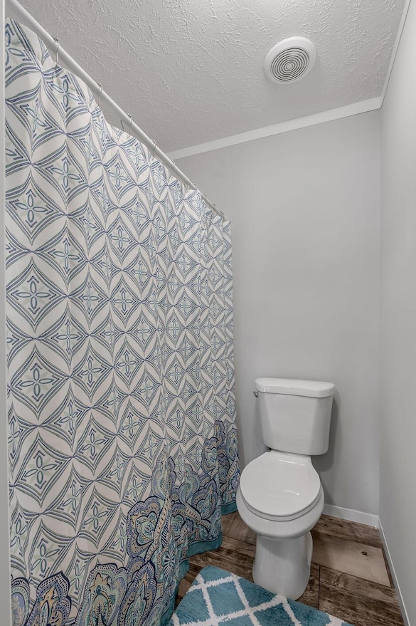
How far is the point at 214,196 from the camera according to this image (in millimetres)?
2222

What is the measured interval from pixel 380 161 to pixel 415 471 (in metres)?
1.59

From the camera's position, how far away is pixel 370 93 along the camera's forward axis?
176cm

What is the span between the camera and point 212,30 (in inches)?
54.3

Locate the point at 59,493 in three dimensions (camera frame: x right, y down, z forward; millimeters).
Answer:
(-390, 475, 815)

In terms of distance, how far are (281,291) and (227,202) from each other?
0.72 meters

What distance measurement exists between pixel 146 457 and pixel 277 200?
1672mm

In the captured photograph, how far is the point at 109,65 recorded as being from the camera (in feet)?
5.10

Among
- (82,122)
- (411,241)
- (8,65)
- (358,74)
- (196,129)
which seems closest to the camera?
(8,65)

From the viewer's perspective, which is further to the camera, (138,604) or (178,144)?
(178,144)

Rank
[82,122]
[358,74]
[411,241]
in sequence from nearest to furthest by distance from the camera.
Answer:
[82,122]
[411,241]
[358,74]

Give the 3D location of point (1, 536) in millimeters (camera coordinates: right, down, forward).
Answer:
(-397, 430, 595)

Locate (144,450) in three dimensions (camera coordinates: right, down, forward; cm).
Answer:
(-23, 50, 112)

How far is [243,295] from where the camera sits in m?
2.13

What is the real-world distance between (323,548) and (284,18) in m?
2.47

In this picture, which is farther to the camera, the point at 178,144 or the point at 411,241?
the point at 178,144

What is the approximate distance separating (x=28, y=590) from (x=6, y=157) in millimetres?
1016

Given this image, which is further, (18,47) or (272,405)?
(272,405)

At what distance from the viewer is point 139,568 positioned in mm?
1064

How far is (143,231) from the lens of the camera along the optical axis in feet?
3.96

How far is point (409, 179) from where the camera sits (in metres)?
1.19

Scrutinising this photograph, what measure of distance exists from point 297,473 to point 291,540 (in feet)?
1.02

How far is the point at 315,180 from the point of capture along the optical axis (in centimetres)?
194
